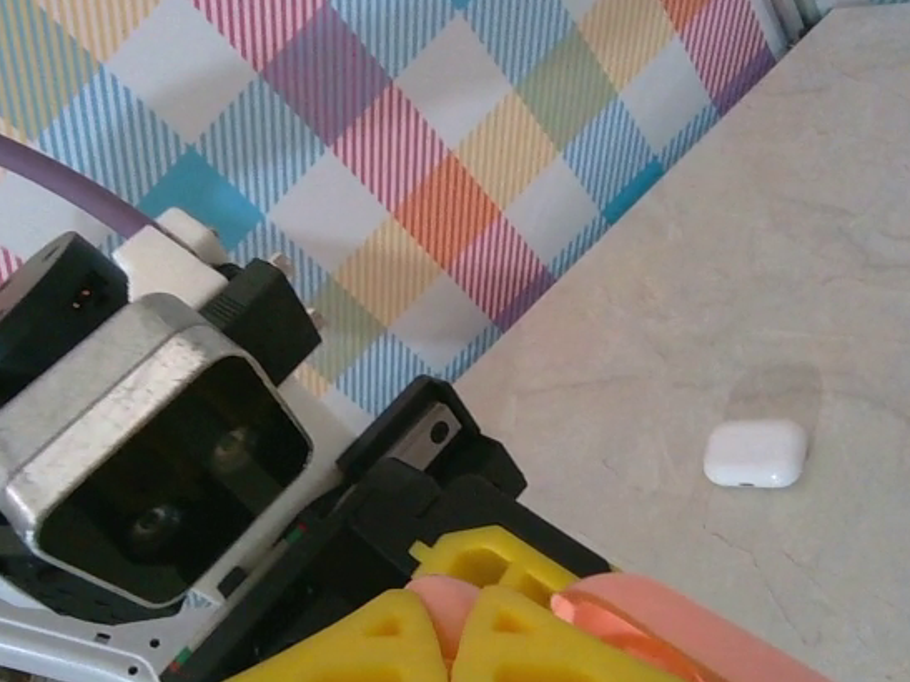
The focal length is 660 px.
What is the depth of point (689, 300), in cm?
54.4
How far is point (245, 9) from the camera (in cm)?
54.7
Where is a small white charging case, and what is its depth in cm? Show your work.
Position in the image: (762, 453)
Endpoints: (756, 421), (756, 486)
Size in pixels = 486 - 421 = 65 px
Real size ~ 4.1 cm
Distance = focal length * real size / size in pixels = 660 * 4.1 / 65 = 41.6 cm
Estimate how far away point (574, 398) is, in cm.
56.4
